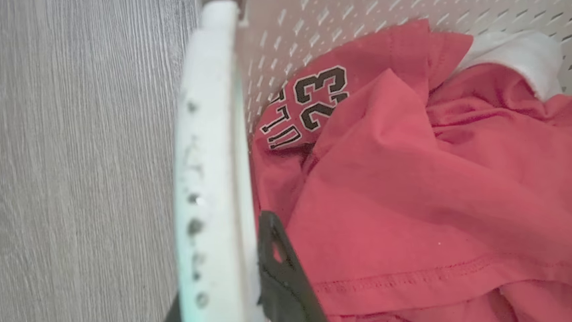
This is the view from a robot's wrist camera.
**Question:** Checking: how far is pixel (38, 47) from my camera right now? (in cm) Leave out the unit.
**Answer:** 32.5

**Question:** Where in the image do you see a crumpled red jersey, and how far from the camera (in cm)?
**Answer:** (464, 183), 13.7 centimetres

